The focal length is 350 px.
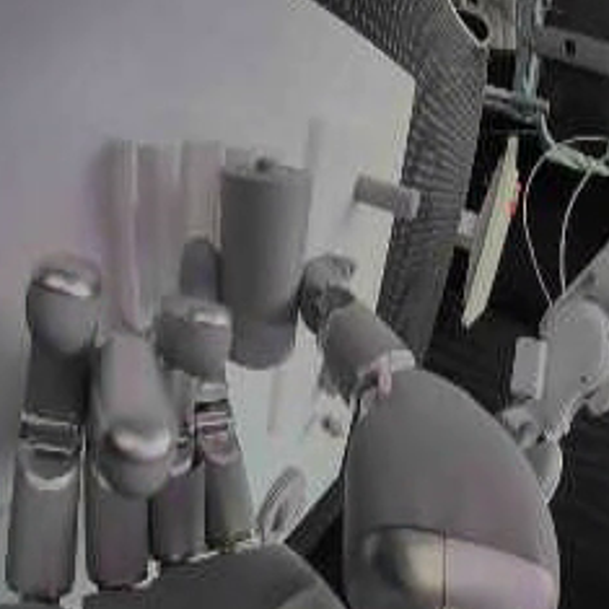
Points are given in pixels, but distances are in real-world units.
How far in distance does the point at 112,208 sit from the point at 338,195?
5.76 inches

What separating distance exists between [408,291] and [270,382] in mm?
289

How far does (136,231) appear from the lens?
0.114 metres

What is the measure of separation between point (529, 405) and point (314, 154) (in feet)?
1.021

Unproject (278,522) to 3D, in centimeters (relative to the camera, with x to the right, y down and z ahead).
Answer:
(-2.0, 15.2, 27.7)

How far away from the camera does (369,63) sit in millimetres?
223

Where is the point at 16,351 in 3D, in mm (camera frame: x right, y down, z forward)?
(-94, 10, 88)

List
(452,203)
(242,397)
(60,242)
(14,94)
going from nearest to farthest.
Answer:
(14,94), (60,242), (242,397), (452,203)

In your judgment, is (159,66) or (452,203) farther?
(452,203)

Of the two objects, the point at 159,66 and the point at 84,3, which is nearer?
the point at 84,3

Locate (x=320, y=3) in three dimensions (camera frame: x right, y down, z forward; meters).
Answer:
(0.012, -0.137, 0.173)

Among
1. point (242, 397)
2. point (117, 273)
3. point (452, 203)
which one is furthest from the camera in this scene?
point (452, 203)

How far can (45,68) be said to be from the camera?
0.249 ft

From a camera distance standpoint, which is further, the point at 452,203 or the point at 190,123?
the point at 452,203

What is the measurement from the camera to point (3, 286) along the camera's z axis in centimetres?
8.1

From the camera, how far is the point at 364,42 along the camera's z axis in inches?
8.28

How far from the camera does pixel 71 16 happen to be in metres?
0.077

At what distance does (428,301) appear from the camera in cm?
59.3

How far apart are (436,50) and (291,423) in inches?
13.39

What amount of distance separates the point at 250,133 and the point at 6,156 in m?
0.103

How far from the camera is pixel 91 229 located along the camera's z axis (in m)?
0.103

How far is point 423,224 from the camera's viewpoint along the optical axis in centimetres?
43.6

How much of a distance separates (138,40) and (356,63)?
15.2 cm
